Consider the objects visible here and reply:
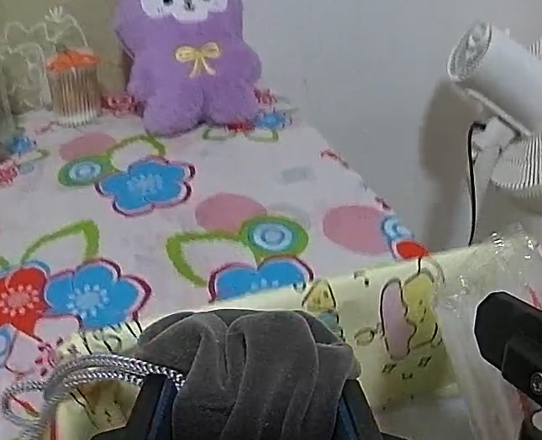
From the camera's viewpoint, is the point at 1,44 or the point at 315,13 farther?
the point at 315,13

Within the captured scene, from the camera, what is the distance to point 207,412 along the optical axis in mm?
104

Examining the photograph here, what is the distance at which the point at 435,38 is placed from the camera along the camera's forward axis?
2.337 feet

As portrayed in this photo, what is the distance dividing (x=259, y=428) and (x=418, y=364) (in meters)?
0.12

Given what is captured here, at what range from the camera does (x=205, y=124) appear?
1.692 ft

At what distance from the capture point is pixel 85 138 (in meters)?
0.50

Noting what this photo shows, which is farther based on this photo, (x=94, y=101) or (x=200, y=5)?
(x=94, y=101)

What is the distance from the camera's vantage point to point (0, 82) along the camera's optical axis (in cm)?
43.8

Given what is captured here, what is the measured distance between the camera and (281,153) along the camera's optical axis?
0.47 m

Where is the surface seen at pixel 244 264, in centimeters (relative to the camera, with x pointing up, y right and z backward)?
(-2.9, -1.7, -33.8)

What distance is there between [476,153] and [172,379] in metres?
0.64

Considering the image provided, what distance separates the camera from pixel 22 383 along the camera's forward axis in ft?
0.79

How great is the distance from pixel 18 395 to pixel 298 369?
202 mm

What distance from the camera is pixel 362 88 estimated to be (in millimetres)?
721

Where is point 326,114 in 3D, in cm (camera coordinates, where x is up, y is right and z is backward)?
(15.0, 7.9, -72.5)

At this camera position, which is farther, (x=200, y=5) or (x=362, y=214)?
(x=200, y=5)

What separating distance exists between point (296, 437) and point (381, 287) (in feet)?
0.29
